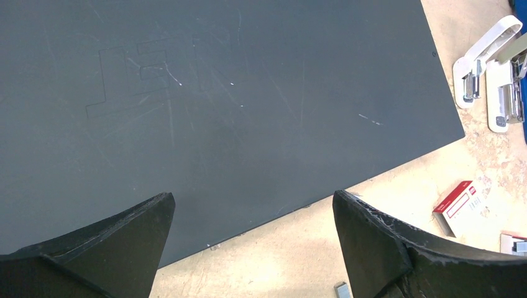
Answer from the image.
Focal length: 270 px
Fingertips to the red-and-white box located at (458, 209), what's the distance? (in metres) 0.303 m
